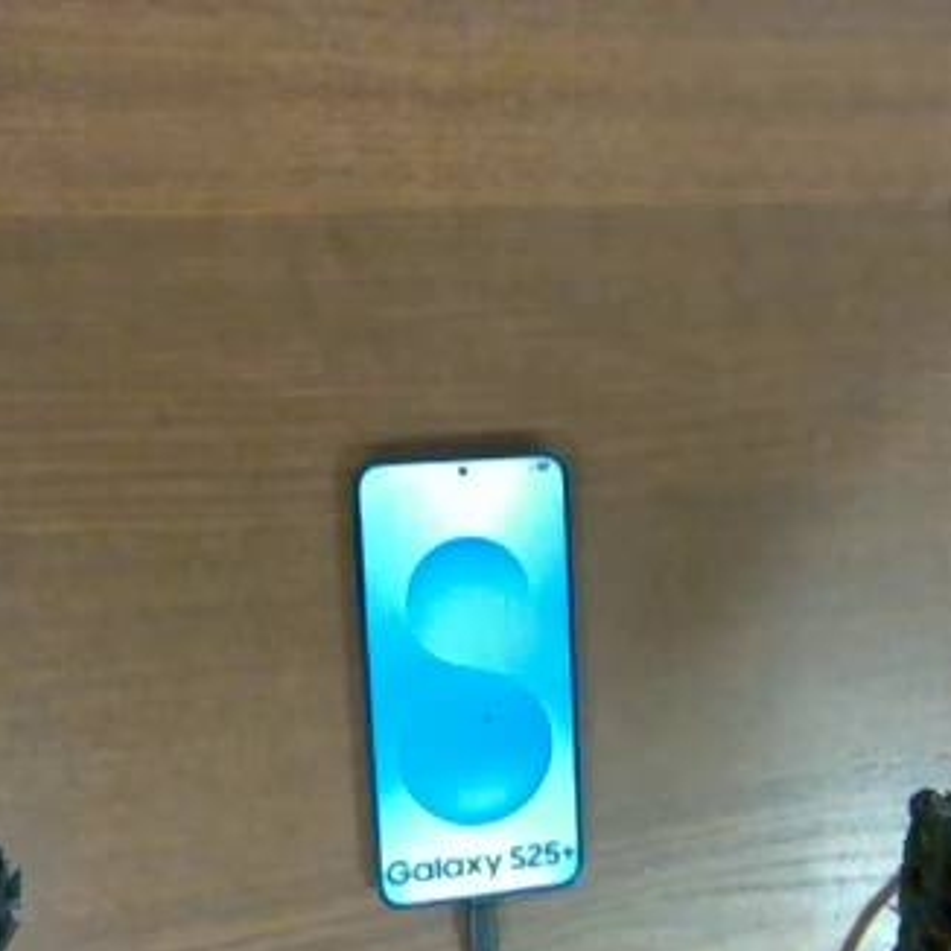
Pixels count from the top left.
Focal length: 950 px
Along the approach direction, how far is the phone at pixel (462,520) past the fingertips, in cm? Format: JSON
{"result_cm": 22}

